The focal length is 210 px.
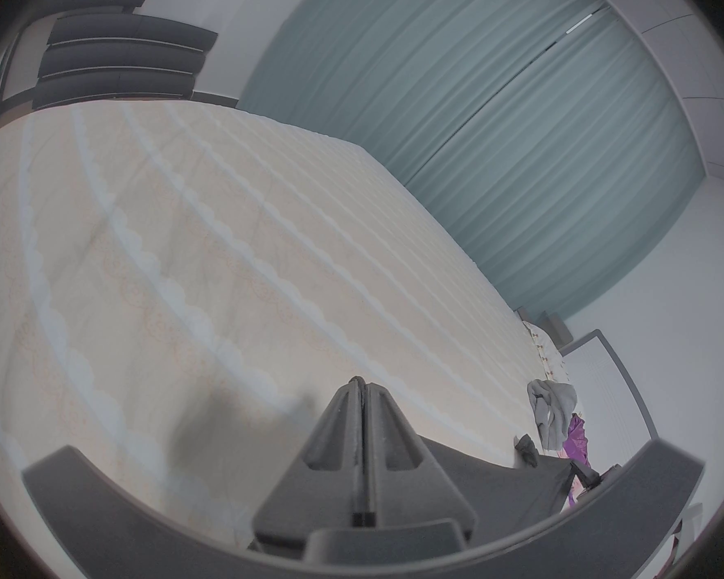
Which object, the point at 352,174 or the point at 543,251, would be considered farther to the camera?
the point at 543,251

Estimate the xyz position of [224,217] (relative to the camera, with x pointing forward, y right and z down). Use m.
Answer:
(0.179, -0.136, -0.069)

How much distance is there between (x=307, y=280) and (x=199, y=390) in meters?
0.135

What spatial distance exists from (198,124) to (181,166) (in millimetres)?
143

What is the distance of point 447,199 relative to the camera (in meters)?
1.182

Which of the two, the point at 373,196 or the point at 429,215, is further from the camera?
the point at 429,215

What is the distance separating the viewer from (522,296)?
1338mm

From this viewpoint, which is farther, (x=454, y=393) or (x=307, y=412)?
(x=454, y=393)

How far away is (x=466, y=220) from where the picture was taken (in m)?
1.204

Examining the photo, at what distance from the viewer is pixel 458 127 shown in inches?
37.50

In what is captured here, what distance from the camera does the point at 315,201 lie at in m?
0.311

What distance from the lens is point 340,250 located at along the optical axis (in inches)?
10.90

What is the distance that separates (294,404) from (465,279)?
0.666 metres

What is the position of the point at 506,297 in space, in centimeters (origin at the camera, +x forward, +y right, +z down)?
(138.0, 106.5, 6.6)

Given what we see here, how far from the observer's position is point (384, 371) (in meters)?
0.206

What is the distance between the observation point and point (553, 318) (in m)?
1.326

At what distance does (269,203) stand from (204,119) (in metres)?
0.234

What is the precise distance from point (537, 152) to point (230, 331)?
1517 millimetres

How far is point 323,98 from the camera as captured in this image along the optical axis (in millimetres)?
1118

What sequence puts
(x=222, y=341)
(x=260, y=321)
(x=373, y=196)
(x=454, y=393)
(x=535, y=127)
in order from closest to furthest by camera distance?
(x=222, y=341)
(x=260, y=321)
(x=454, y=393)
(x=373, y=196)
(x=535, y=127)

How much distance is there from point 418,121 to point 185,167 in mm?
1314

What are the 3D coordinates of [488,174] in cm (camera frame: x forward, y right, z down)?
(102.1, 74.0, -66.6)

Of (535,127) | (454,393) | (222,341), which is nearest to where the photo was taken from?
(222,341)
